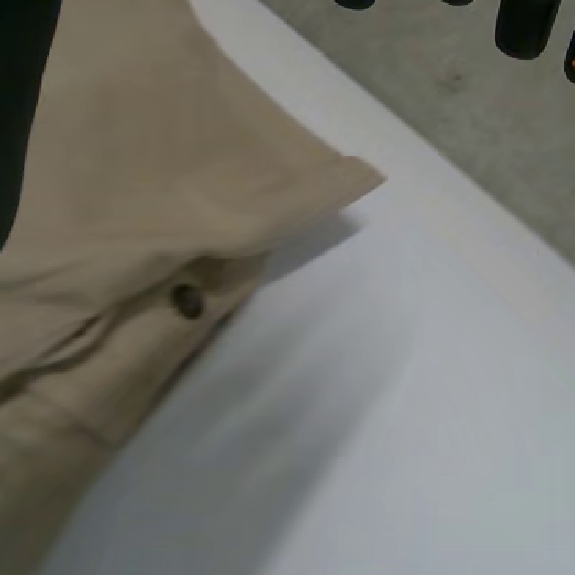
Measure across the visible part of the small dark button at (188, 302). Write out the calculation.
Real size ≈ 2.0 cm
Endpoints: (179, 284), (196, 318)
Size in the image = √((196 - 179)² + (318 - 284)²) = 38 px
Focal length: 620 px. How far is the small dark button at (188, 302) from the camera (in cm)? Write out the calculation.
Depth = focal length × real size / size in the image = 620 × 2.0 / 38 = 32.6 cm
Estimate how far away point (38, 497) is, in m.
0.224
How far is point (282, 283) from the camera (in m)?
0.383
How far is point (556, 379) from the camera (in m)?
0.486
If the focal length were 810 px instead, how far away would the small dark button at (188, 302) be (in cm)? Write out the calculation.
Depth = focal length × real size / size in the image = 810 × 2.0 / 38 = 42.6 cm
